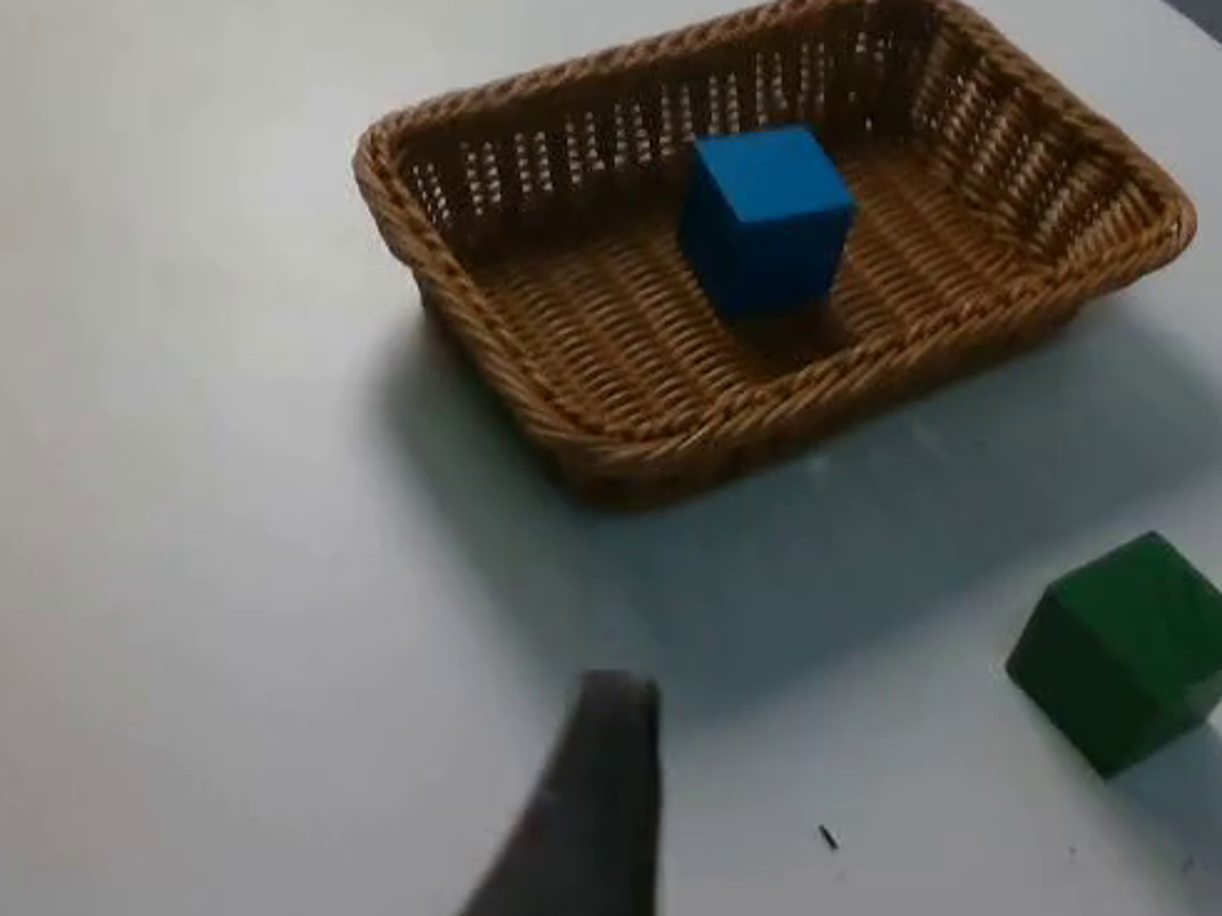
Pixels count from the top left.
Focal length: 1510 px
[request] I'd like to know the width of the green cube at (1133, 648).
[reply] A gripper closing on the green cube at (1133, 648) needs an opening of about 0.068 meters.
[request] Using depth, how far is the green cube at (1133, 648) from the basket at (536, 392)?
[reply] The real-world distance between the green cube at (1133, 648) and the basket at (536, 392) is approximately 0.202 meters.
